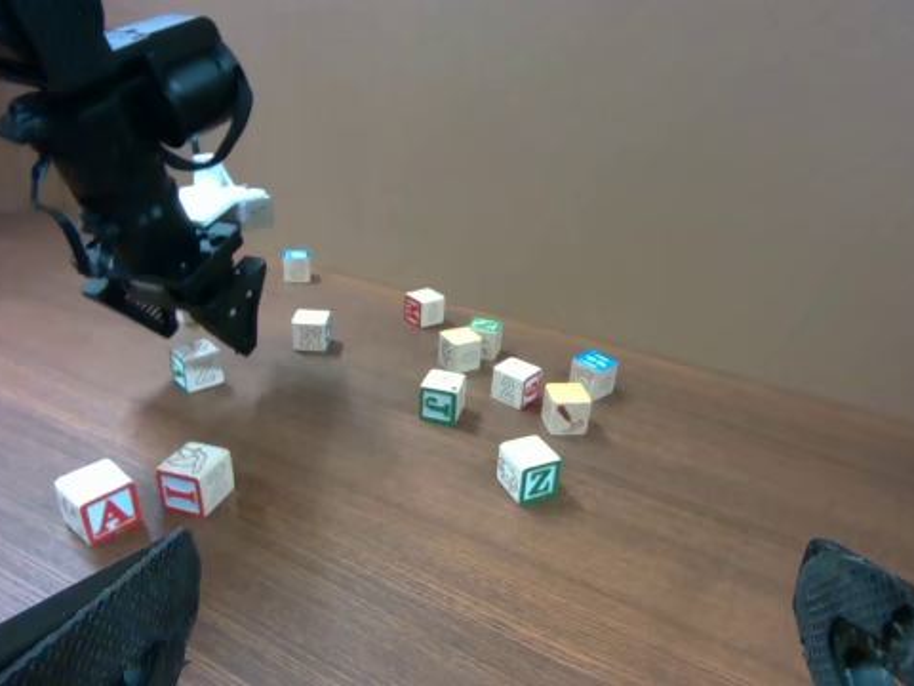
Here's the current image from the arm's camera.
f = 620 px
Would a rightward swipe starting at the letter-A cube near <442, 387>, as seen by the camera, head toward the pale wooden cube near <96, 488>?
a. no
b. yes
a. no
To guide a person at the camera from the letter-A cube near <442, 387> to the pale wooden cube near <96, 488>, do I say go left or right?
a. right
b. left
b. left
